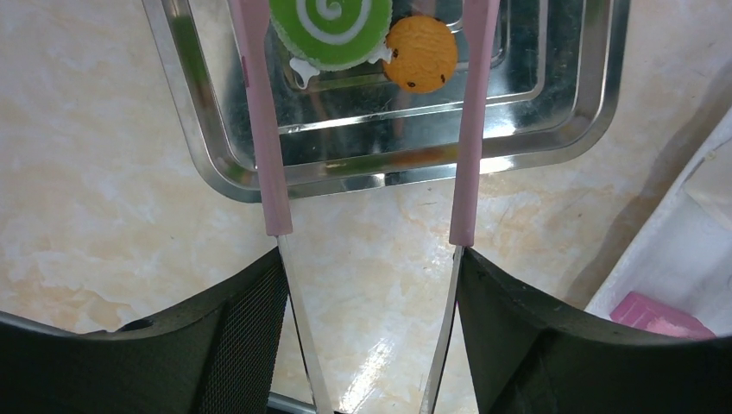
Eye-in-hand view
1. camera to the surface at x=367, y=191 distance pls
I'd estimate 250 millimeters.
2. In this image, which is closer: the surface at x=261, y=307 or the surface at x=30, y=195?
Looks like the surface at x=261, y=307.
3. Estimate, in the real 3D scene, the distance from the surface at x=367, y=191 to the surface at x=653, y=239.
Around 208 millimeters, point to point.
